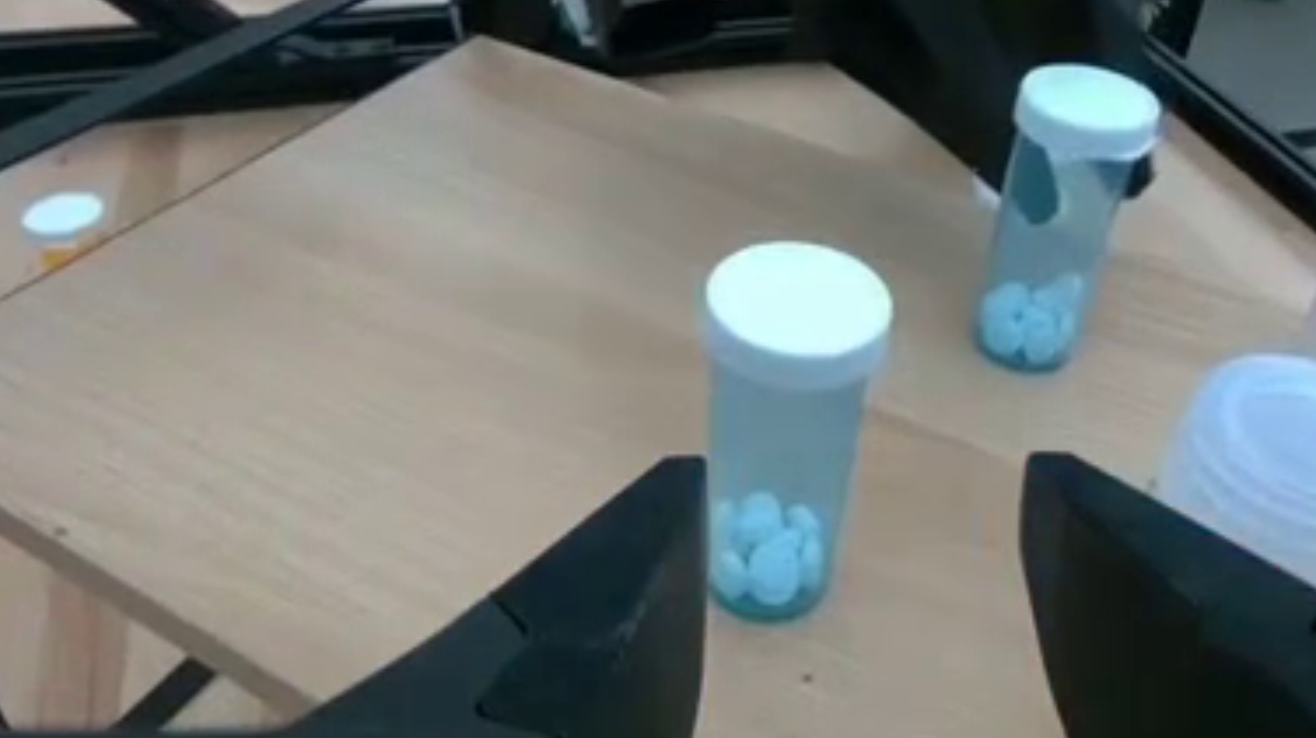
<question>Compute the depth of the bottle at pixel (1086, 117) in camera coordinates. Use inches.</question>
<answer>8.2 in.</answer>
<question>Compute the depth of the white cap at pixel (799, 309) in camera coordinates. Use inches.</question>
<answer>6.1 in.</answer>
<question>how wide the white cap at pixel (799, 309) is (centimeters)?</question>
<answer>2.5 cm.</answer>
